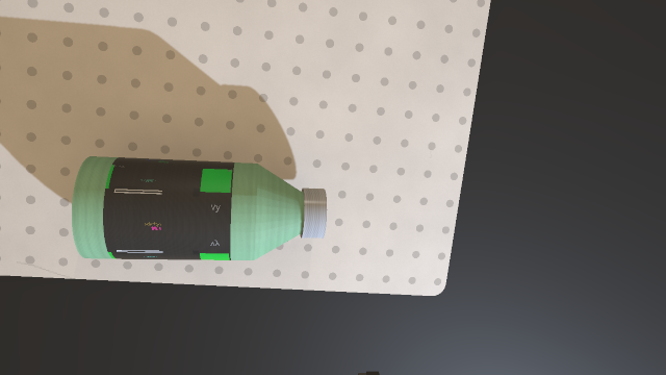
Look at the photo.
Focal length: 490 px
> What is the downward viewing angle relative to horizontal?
about 76°
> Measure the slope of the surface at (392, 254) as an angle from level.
about 0°
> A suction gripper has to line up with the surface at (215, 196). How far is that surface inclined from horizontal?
about 29°
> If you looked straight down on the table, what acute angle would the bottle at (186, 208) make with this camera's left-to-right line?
about 4°
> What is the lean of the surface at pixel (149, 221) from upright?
about 90°
